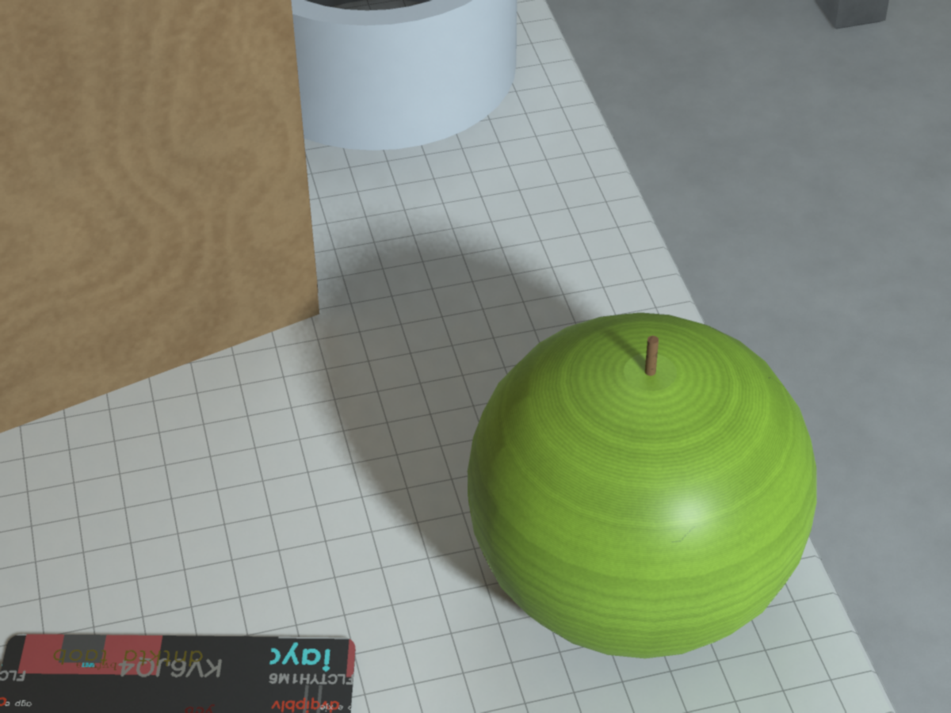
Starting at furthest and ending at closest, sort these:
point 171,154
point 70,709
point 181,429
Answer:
1. point 181,429
2. point 171,154
3. point 70,709

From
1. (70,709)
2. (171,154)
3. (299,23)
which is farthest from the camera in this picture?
(299,23)

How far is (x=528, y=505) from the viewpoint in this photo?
16.27 inches

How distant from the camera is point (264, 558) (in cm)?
47.7

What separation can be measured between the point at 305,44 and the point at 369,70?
0.069ft

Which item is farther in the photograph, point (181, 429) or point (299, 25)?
point (299, 25)

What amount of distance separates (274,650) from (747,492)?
4.97 inches

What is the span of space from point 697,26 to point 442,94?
1.297m

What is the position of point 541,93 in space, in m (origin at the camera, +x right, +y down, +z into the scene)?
(0.022, -0.087, 0.613)

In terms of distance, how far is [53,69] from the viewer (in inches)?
17.36

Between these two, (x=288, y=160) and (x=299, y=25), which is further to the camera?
(x=299, y=25)

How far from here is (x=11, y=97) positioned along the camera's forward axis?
44.0cm

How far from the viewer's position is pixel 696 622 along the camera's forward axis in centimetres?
41.6

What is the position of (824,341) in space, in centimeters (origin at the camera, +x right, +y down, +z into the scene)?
(28.7, -1.3, 152.6)

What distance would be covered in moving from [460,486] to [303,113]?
156mm

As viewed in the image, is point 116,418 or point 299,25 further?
point 299,25

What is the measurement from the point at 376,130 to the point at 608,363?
0.193 meters

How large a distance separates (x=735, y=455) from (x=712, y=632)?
0.044 meters

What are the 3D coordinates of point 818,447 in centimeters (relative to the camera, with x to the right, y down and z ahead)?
(26.7, 7.1, 144.4)

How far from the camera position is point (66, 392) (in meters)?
0.510

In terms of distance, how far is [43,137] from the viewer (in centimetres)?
45.2

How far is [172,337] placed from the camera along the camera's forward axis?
517 mm

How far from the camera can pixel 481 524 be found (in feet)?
1.412
